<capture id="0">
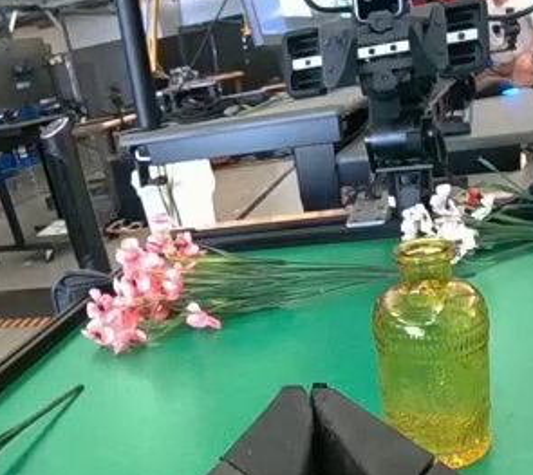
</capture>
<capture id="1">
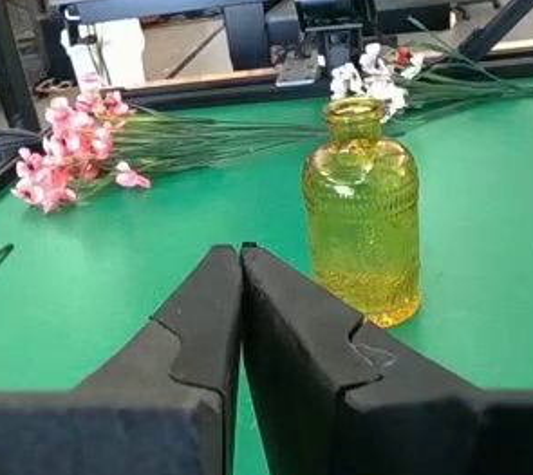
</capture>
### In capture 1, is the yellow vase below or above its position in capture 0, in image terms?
Above

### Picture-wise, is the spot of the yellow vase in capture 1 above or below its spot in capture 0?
Above

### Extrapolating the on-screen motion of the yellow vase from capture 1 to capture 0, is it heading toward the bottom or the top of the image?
The bottom

